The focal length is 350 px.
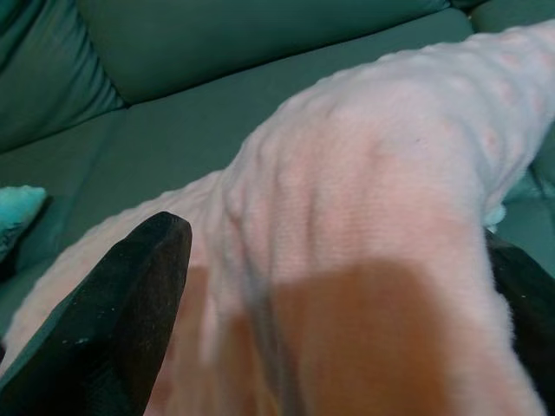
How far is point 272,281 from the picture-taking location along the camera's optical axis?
92 millimetres

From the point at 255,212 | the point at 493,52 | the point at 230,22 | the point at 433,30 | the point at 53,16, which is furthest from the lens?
the point at 53,16

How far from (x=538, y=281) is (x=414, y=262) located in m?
0.02

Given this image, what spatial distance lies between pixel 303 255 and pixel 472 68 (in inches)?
3.77

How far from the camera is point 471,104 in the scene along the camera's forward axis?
9.4 cm

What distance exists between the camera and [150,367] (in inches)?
3.02

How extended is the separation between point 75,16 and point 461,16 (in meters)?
0.59

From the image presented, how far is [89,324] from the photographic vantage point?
0.06m

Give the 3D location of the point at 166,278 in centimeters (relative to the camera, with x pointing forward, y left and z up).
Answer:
(8.5, 2.7, -1.8)

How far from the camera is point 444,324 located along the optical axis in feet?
0.21

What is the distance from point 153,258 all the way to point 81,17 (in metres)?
0.66

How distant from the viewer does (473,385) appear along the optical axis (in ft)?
0.20

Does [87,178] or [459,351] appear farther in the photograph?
[87,178]

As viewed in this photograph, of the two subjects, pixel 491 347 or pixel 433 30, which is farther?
pixel 433 30

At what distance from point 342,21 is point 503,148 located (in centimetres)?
42.9

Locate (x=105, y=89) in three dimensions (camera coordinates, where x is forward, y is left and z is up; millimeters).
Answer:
(623, 308, 206)

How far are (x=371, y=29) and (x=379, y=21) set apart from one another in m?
0.01

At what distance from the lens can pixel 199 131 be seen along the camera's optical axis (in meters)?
0.48

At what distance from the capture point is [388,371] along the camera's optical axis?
0.07m

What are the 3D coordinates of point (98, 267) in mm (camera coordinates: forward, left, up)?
(73, 38, -13)

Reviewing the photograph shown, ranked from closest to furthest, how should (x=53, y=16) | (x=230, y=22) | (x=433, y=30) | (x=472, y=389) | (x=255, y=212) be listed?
(x=472, y=389)
(x=255, y=212)
(x=433, y=30)
(x=230, y=22)
(x=53, y=16)

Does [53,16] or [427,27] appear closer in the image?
[427,27]

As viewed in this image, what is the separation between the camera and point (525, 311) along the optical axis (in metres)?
0.06
